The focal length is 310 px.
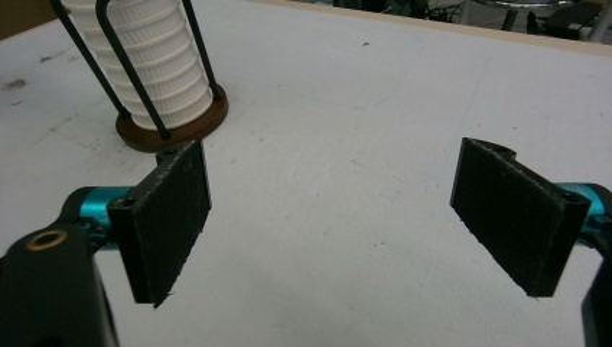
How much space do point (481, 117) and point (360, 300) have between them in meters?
0.20

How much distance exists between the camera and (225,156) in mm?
266

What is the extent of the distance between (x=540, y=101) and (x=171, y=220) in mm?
330

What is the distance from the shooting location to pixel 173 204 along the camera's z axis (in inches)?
3.25

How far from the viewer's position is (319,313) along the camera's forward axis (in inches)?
6.82

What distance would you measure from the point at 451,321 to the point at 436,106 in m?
0.19

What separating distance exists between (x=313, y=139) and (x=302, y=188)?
5.6 cm

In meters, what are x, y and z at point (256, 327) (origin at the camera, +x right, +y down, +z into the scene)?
(-0.027, 0.084, 0.170)

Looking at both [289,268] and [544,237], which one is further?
[289,268]

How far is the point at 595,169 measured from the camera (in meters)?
0.23

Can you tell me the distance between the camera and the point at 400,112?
0.29 meters

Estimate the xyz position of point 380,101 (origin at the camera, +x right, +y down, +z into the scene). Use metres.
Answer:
(0.072, -0.068, 0.302)

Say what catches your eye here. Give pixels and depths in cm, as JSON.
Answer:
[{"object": "holder", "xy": [171, 130], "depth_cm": 27.7}]

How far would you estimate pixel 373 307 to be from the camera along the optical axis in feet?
0.57

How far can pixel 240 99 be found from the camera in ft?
1.07

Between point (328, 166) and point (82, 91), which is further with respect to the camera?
point (82, 91)

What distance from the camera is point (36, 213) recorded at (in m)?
0.24
